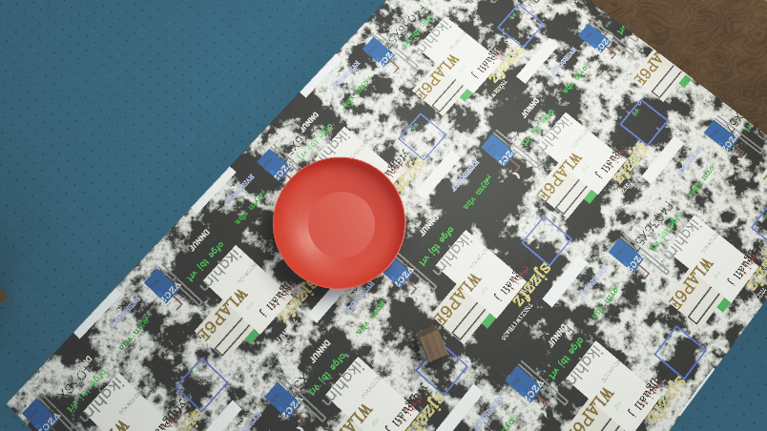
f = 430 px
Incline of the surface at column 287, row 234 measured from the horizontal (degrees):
42
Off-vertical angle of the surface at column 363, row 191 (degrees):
64
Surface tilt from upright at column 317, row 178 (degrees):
52
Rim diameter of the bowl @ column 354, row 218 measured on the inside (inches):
7
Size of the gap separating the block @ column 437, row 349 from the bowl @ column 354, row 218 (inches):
4
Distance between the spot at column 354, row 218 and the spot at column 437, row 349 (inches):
9
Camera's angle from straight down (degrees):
7
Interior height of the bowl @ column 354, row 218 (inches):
2
